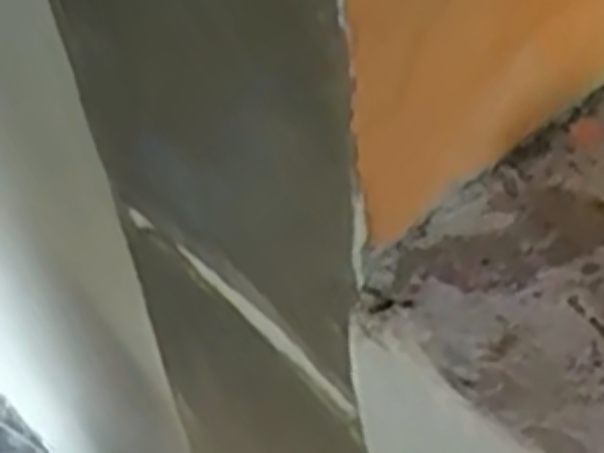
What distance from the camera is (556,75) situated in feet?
1.671

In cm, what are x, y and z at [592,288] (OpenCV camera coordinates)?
(12.0, 2.6, 45.7)

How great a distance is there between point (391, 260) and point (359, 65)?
0.107 metres

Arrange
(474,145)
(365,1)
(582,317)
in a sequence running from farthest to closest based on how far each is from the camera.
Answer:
(474,145) → (582,317) → (365,1)

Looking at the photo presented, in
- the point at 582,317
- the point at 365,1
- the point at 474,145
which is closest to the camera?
the point at 365,1

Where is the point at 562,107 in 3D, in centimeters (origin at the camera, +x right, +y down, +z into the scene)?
(12.3, -5.6, 52.5)

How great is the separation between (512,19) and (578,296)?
0.118 metres

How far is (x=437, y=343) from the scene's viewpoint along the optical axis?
445mm

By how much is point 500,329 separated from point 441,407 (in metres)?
0.040

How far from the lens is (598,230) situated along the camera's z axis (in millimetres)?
479

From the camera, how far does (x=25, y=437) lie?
1.802m

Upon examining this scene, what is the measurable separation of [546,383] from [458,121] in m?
0.119

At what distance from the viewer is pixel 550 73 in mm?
505

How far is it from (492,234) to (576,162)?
2.33 inches

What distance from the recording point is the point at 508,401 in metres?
0.421

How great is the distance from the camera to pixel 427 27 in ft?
1.415

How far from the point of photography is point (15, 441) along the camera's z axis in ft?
5.910

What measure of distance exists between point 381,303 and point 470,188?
72 mm

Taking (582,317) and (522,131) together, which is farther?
(522,131)

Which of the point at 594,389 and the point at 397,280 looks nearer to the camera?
the point at 594,389

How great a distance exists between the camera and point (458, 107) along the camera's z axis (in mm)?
468

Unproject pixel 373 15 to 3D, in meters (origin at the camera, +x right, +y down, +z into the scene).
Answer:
(0.026, -0.076, 0.405)

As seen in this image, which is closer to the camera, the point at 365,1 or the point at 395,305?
the point at 365,1
